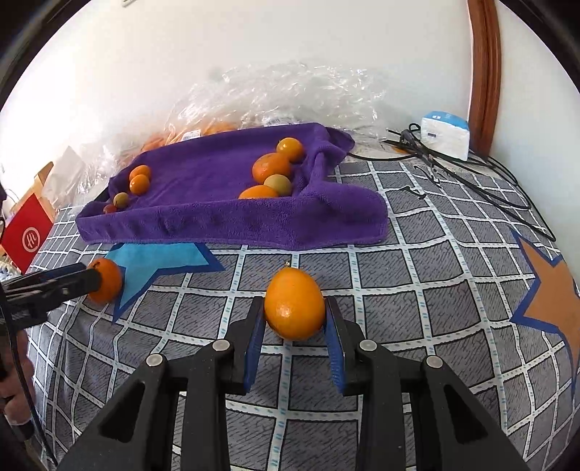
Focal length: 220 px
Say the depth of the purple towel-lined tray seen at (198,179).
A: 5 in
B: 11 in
B

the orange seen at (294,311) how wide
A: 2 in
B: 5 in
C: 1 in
C

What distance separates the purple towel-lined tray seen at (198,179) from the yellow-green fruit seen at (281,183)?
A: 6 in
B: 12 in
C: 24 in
A

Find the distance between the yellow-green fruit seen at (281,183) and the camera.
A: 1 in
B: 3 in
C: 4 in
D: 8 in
D

